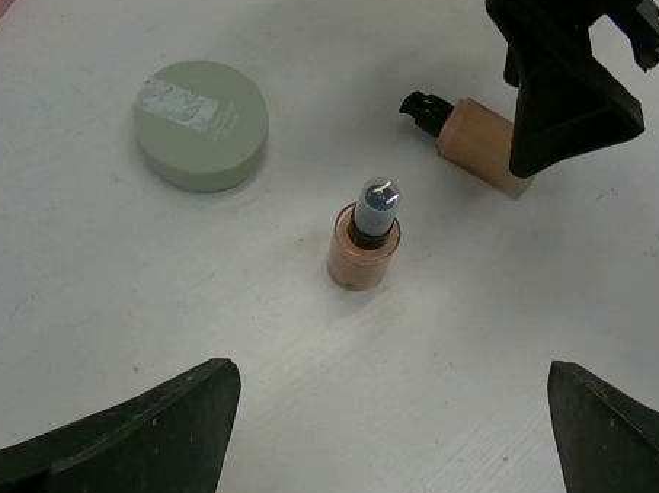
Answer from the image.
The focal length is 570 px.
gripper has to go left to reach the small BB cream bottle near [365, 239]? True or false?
true
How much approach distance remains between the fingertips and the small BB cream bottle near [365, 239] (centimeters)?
~14 cm
